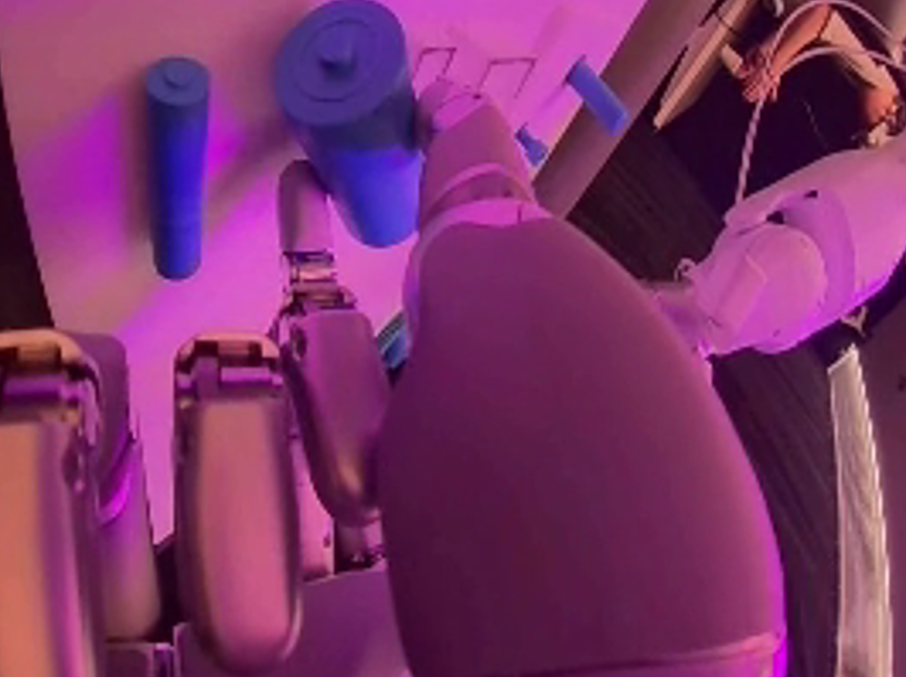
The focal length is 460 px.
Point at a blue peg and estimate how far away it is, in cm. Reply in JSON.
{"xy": [175, 158], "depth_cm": 9.1}
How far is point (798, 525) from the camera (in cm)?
129.9
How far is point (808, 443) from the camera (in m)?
1.584
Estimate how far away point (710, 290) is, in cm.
33.1
